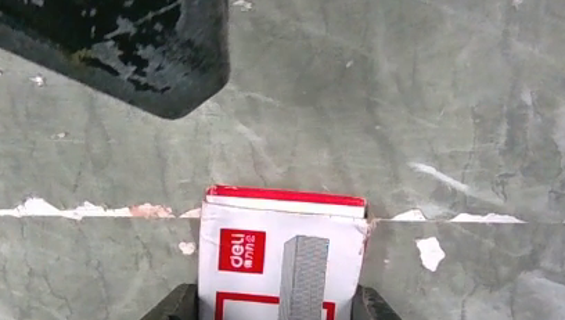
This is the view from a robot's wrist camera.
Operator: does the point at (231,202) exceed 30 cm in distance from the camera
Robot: no
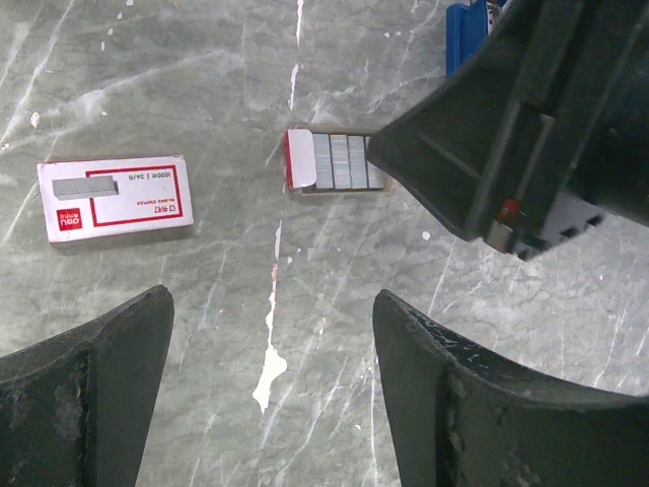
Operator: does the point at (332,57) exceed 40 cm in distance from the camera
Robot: no
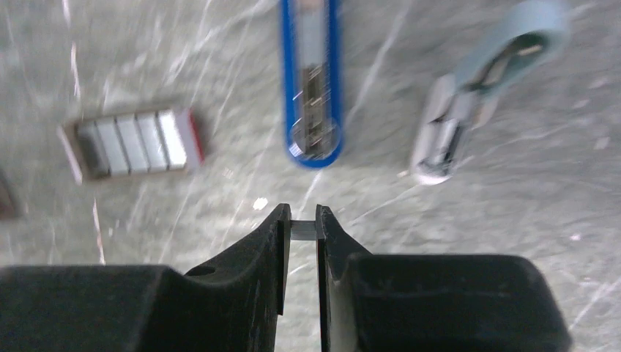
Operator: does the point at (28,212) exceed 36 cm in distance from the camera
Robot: no
